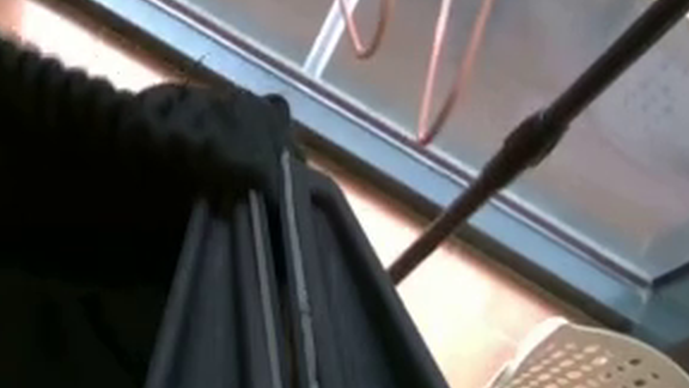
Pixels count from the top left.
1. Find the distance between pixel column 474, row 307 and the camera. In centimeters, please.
around 150.4 cm
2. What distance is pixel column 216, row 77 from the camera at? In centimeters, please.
around 149.4 cm
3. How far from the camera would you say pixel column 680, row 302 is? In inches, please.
around 57.7 in
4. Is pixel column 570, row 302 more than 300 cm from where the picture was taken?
no
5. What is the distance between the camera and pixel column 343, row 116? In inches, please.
around 60.7 in
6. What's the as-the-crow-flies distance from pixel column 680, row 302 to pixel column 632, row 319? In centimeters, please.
around 10.1 cm
